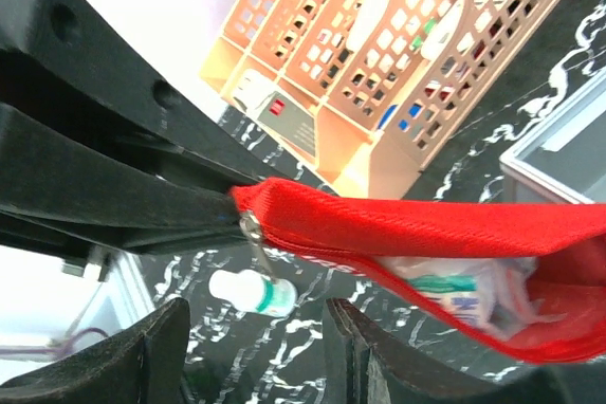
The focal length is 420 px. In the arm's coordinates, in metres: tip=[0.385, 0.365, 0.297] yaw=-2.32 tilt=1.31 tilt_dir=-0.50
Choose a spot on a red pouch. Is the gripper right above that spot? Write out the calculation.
Red pouch: at (309, 223)
Going straight down, the gripper lands at: (484, 356)
Error right in the image: about 0.036 m, after correcting for the viewing angle (in raw pixels, the point is left of the landing spot)
Error up in the image: about 0.016 m
Image right, in the arm's axes = (cos(yaw), sin(yaw)) = (cos(-2.32), sin(-2.32)) = (-0.681, -0.732)
Image up, in the arm's axes = (-sin(yaw), cos(yaw)) = (0.732, -0.681)
Move = error right * image right + error up * image up = 0.036 * (-0.681, -0.732) + 0.016 * (0.732, -0.681) = (-0.013, -0.037) m
Goal = tip + move = (0.385, 0.365) + (-0.013, -0.037) = (0.372, 0.328) m
Distance to move = sqrt((-0.013)^2 + (-0.037)^2) = 0.039 m
Lined up (within 0.02 m)? 0.039 >= 0.02, so no
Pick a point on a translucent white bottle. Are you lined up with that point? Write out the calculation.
Translucent white bottle: at (248, 290)
Going straight down, the gripper lands at: (484, 356)
Error right in the image: about -0.200 m
Error up in the image: about 0.076 m
Image right, in the arm's axes = (cos(yaw), sin(yaw)) = (cos(-2.32), sin(-2.32)) = (-0.681, -0.732)
Image up, in the arm's axes = (-sin(yaw), cos(yaw)) = (0.732, -0.681)
Move = error right * image right + error up * image up = -0.200 * (-0.681, -0.732) + 0.076 * (0.732, -0.681) = (0.192, 0.095) m
Goal = tip + move = (0.385, 0.365) + (0.192, 0.095) = (0.577, 0.460) m
Distance to move = sqrt(0.192^2 + 0.095^2) = 0.214 m
Lined up (within 0.02 m)? 0.214 >= 0.02, so no
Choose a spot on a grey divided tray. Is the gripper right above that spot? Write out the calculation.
Grey divided tray: at (563, 162)
Going straight down, the gripper lands at: (484, 356)
Error right in the image: about 0.091 m
Error up in the image: about 0.092 m
Image right, in the arm's axes = (cos(yaw), sin(yaw)) = (cos(-2.32), sin(-2.32)) = (-0.681, -0.732)
Image up, in the arm's axes = (-sin(yaw), cos(yaw)) = (0.732, -0.681)
Move = error right * image right + error up * image up = 0.091 * (-0.681, -0.732) + 0.092 * (0.732, -0.681) = (0.005, -0.129) m
Goal = tip + move = (0.385, 0.365) + (0.005, -0.129) = (0.390, 0.236) m
Distance to move = sqrt(0.005^2 + (-0.129)^2) = 0.129 m
Lined up (within 0.02 m)? 0.129 >= 0.02, so no
